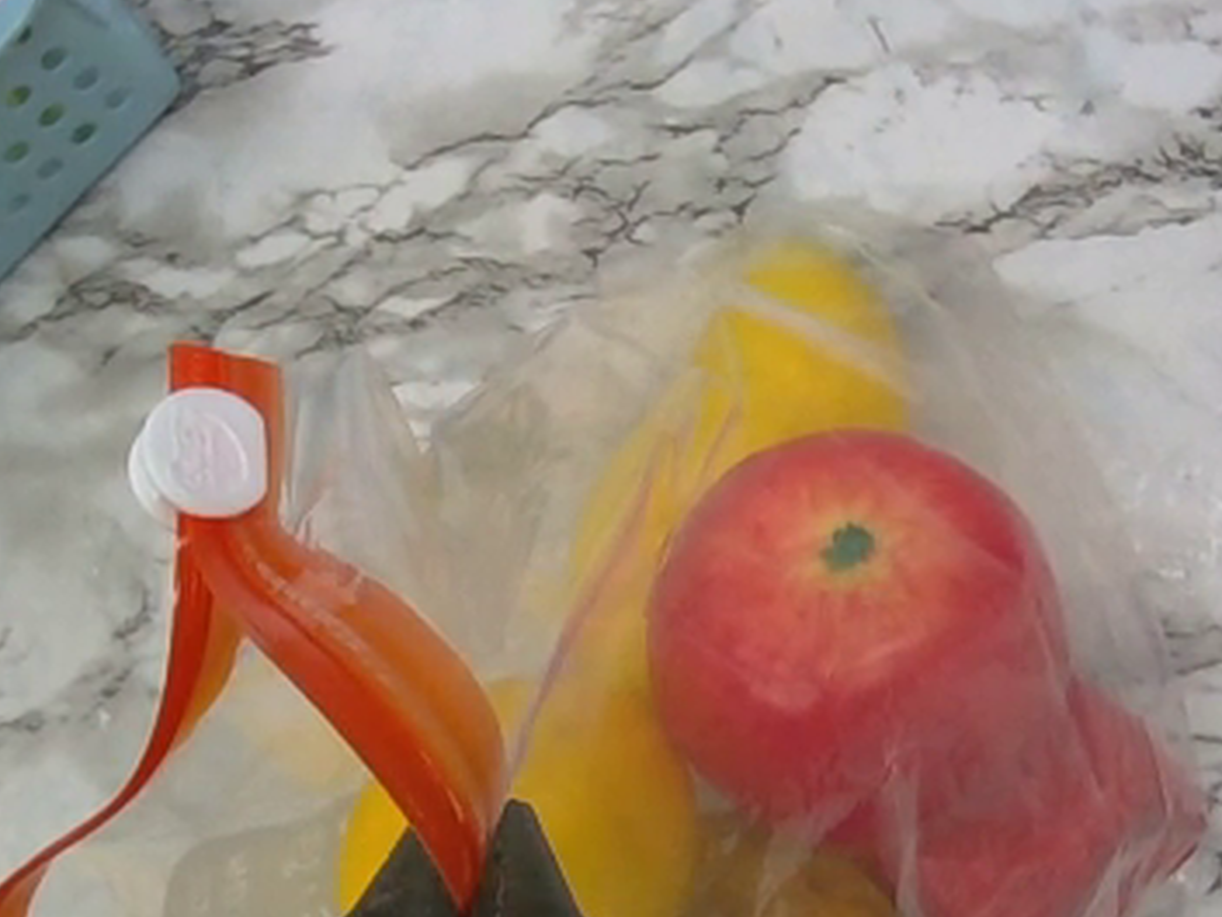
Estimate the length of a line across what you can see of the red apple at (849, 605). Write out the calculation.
Real size ≈ 7.0 cm
Endpoints: (823, 436), (879, 793)
Size in the image = √((879 - 823)² + (793 - 436)²) = 361 px
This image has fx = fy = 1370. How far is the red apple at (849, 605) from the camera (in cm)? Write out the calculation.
Depth = focal length · real size / size in the image = 1370 · 7.0 / 361 = 26.6 cm
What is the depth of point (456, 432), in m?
0.387
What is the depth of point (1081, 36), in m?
0.339
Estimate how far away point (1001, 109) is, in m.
0.344
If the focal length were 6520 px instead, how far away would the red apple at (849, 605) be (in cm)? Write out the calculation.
Depth = focal length · real size / size in the image = 6520 · 7.0 / 361 = 126.4 cm
